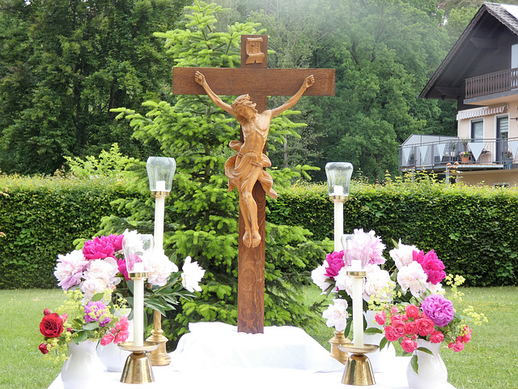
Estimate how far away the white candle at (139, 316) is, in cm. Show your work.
Edges: (138, 278), (138, 346)
Physical size ~ 25.1 cm
Apparent size = 346 - 278 = 68 px
Focal length ~ 550 px
Depth = focal length * physical size / apparent size = 550 * 25.1 / 68 = 203.0 cm
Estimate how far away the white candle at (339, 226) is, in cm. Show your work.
Edges: (338, 202), (338, 251)
Physical size ~ 23.7 cm
Apparent size = 251 - 202 = 49 px
Depth = focal length * physical size / apparent size = 550 * 23.7 / 49 = 266.0 cm
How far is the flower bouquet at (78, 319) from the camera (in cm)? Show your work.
Edges: (39, 331), (129, 308)
Physical size ~ 34.7 cm
Apparent size = sqrt((129 - 39)**2 + (331 - 308)**2) = 93 px
Depth = focal length * physical size / apparent size = 550 * 34.7 / 93 = 205.2 cm
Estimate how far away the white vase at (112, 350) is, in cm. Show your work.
Edges: (132, 320), (107, 370)
Physical size ~ 24.7 cm
Apparent size = sqrt((132 - 107)**2 + (370 - 320)**2) = 56 px
Depth = focal length * physical size / apparent size = 550 * 24.7 / 56 = 242.6 cm
